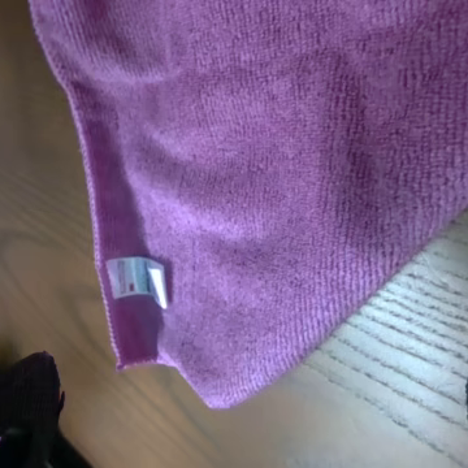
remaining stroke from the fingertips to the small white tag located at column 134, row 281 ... 106 mm.
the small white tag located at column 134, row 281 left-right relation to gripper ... Left.
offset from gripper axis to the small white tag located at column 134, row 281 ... Left 61 mm, down 37 mm.
